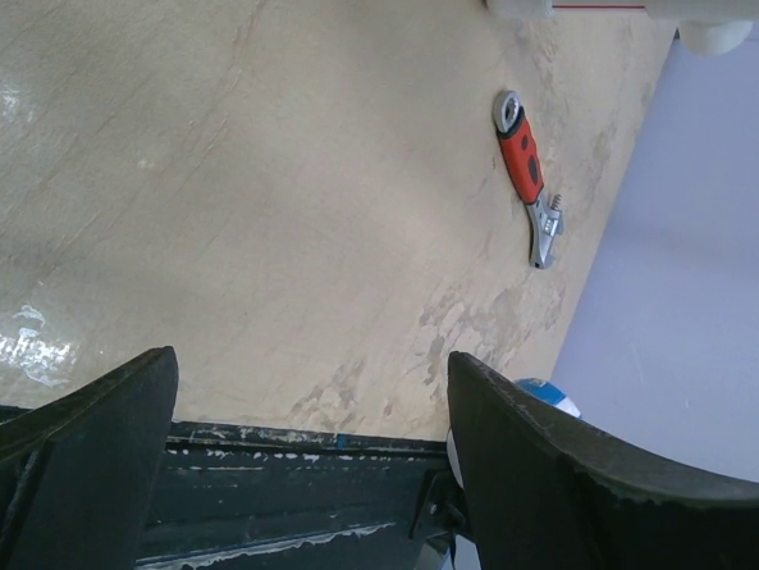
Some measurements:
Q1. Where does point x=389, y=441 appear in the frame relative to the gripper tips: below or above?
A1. Below

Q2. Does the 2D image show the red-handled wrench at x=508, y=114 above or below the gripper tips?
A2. Above

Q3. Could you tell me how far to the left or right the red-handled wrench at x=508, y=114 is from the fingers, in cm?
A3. Right by 15 cm

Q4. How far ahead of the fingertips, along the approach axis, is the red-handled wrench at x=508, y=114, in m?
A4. About 0.33 m

